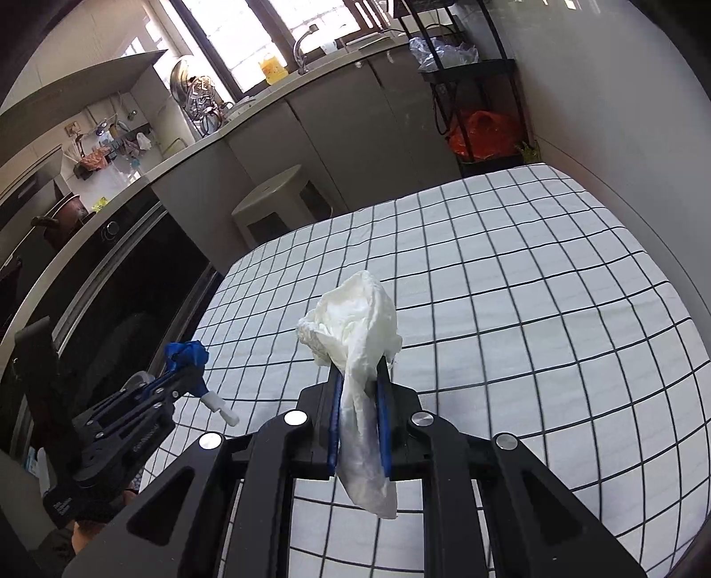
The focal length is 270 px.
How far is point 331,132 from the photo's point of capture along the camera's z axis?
933mm

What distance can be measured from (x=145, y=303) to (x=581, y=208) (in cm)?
96.0

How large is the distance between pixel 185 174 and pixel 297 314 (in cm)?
84.5

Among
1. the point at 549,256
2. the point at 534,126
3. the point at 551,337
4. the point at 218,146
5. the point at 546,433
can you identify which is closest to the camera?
the point at 546,433

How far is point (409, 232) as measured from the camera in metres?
0.357

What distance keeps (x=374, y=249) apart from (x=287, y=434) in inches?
12.46

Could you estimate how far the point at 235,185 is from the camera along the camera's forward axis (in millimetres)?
1012

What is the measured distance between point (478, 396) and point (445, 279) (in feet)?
0.435

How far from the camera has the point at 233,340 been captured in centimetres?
37.2

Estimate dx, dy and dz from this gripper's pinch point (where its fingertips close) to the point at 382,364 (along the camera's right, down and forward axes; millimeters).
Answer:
(9, -12, -20)

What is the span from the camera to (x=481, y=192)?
346mm

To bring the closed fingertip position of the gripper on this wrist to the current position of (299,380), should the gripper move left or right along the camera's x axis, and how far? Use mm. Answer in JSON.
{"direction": "left", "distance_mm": 60}

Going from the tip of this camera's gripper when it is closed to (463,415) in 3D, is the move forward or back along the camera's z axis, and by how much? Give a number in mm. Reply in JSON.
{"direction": "forward", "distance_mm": 48}

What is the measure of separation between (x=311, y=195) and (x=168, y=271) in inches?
23.00

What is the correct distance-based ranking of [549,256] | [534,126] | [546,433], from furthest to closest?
[534,126] > [549,256] > [546,433]

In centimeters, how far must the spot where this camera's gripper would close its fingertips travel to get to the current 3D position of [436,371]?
10.6

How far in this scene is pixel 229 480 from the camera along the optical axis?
0.060 meters

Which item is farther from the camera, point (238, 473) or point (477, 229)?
point (477, 229)

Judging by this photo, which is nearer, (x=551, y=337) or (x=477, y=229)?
(x=551, y=337)

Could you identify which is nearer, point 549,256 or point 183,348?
point 183,348

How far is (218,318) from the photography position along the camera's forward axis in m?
0.442

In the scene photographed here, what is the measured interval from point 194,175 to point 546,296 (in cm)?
109.4

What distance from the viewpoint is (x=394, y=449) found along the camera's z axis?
0.227ft

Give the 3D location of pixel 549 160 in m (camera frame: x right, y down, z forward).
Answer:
(0.492, -0.368, 0.499)

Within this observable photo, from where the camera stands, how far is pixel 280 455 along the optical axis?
0.061 meters

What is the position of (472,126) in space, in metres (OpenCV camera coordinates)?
(0.303, -0.465, 0.560)

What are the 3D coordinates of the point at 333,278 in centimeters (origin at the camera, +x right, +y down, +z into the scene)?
(-3.1, -3.2, 35.9)
